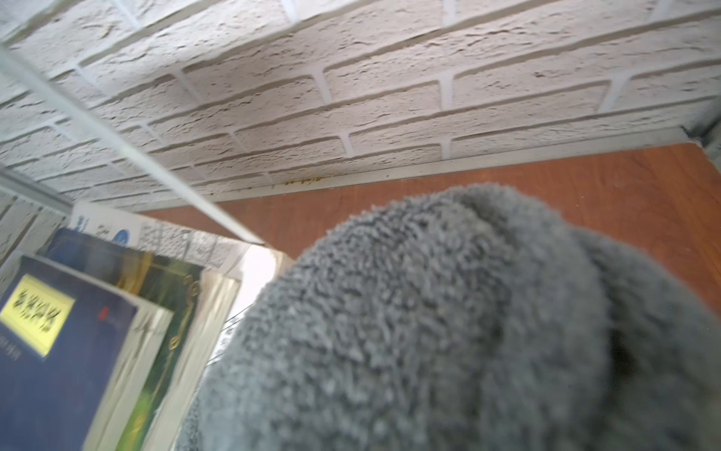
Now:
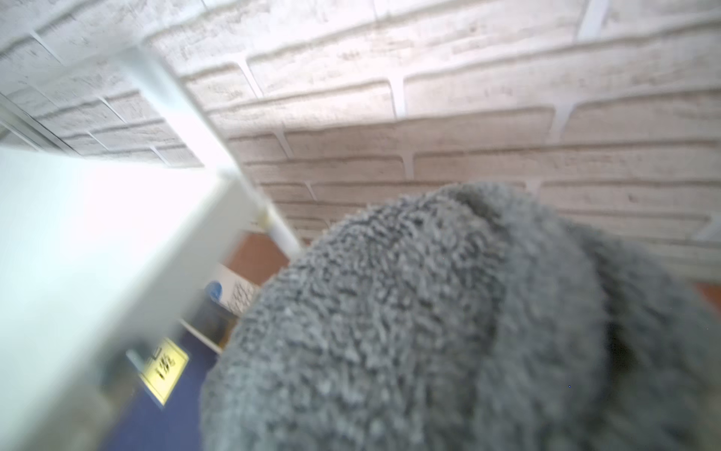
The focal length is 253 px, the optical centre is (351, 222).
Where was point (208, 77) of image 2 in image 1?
[69, 8]
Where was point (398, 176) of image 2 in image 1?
[316, 100]
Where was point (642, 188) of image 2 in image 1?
[545, 57]
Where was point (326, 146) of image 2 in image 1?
[230, 76]
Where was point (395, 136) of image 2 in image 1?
[297, 49]
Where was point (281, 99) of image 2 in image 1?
[160, 22]
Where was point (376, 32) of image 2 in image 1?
out of view
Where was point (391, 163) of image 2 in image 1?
[304, 84]
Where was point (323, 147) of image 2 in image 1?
[228, 79]
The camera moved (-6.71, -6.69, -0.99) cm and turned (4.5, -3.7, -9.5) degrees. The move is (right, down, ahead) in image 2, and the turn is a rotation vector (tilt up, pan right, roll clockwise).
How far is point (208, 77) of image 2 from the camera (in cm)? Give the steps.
In image 1: (69, 8)
Lens distortion: small, but non-square pixels can throw off triangulation
Estimated depth ~ 30.8 cm
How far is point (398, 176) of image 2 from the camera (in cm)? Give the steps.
In image 1: (316, 100)
Lens distortion: small, but non-square pixels can throw off triangulation
Estimated depth ~ 35.7 cm
